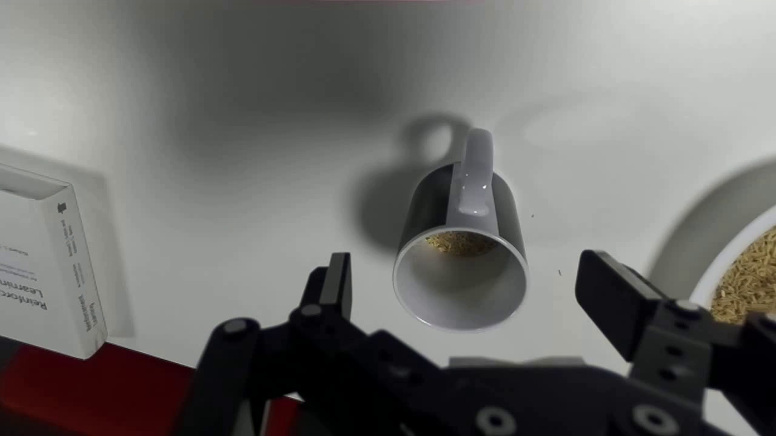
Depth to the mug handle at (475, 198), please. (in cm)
About 25.3 cm.

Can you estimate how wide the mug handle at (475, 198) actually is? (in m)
My estimate is 0.019 m.

